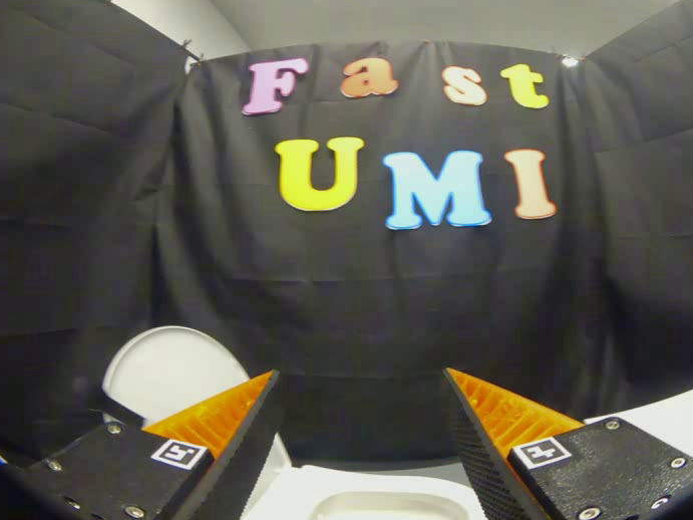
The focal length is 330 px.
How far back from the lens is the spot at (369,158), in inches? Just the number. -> 46.0
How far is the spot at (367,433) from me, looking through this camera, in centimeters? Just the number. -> 103.9
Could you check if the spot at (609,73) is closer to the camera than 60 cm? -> no
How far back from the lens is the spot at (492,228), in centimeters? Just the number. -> 106.2
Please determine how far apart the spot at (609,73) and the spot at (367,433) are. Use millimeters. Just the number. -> 1936
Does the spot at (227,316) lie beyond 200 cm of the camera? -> no
